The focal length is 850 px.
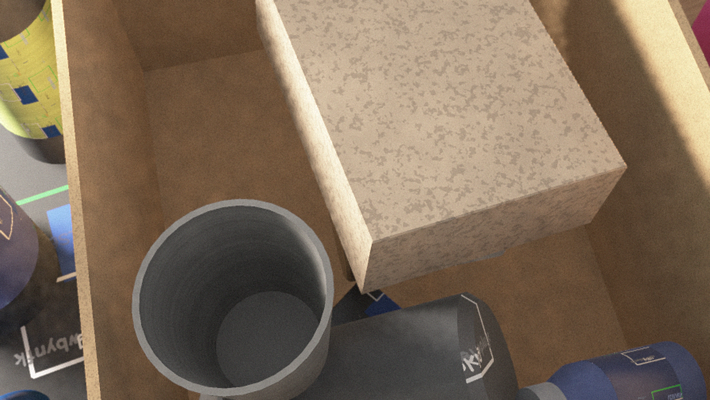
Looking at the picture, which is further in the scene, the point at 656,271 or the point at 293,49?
the point at 656,271

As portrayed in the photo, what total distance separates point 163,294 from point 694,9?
1697 millimetres

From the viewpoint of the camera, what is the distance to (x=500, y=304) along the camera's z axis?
58.0 centimetres

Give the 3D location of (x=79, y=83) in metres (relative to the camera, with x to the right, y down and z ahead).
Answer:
(-0.136, -0.058, 0.423)

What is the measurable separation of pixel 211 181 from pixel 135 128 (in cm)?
7.7

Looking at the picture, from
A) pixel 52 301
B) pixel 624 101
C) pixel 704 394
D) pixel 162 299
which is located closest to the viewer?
pixel 162 299

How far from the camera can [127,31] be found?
0.61 metres

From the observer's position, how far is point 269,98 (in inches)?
25.54

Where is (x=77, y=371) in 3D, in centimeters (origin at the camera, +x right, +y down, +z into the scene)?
(-18.5, 11.4, 56.8)

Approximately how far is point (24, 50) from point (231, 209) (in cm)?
22.7

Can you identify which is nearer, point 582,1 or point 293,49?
point 293,49

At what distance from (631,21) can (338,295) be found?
0.26m

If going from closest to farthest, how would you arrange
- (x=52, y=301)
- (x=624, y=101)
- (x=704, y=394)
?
(x=704, y=394)
(x=624, y=101)
(x=52, y=301)

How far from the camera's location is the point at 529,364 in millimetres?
563

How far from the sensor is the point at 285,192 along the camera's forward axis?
0.62 metres

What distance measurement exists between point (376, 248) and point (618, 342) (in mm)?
259

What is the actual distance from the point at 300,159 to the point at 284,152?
0.01m

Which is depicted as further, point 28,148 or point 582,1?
point 28,148

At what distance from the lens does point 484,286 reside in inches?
23.05

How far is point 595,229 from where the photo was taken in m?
0.58

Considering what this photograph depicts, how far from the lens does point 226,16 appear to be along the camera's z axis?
620 millimetres

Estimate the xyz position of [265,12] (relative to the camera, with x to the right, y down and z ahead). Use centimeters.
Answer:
(-4.8, -10.2, 46.4)

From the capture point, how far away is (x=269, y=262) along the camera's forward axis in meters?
0.40
